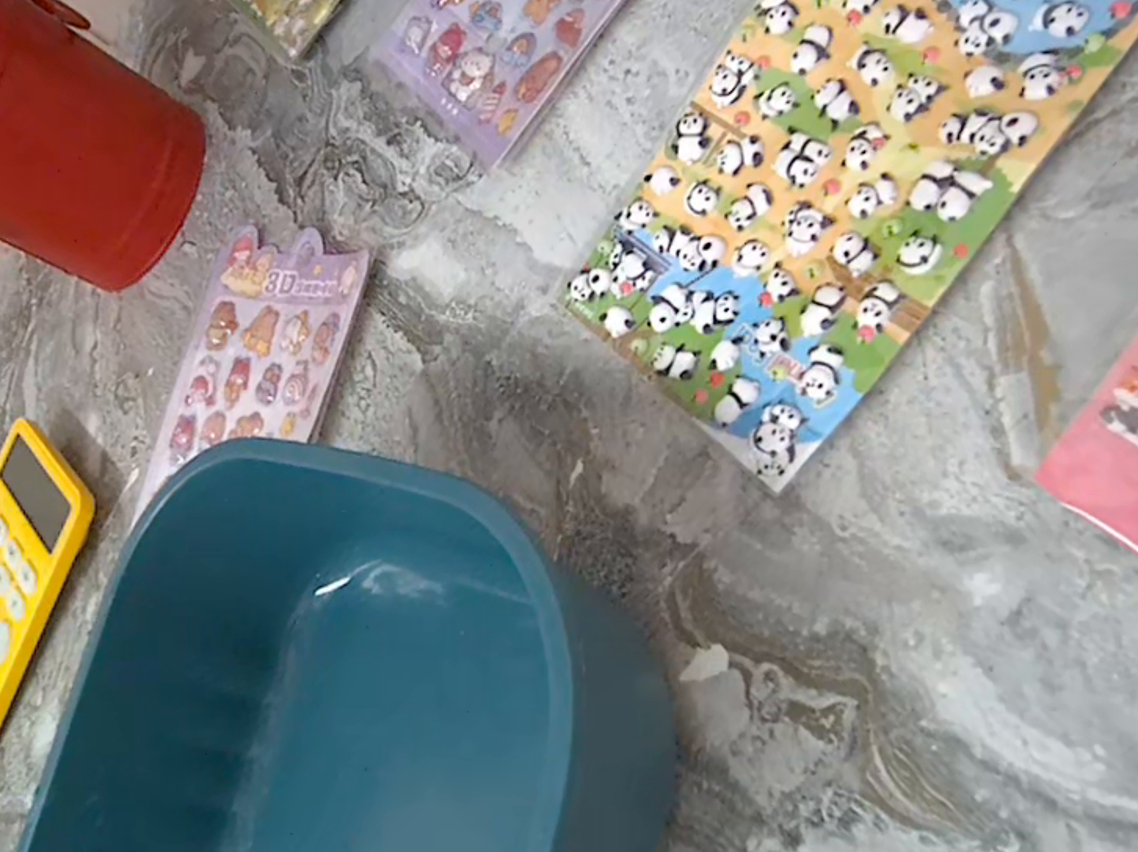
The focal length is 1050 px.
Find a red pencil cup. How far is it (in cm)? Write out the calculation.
Location: (50, 152)
Opposite edges: (0, 240), (101, 49)
Span in pixels = sqrt((101 - 0)^2 + (240 - 49)^2) = 216 px
Actual span: about 8.7 cm
Depth = focal length * actual span / span in pixels = 1050 * 8.7 / 216 = 42.3 cm
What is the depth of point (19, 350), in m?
0.548
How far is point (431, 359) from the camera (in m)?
0.347
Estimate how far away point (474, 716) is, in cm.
28.4
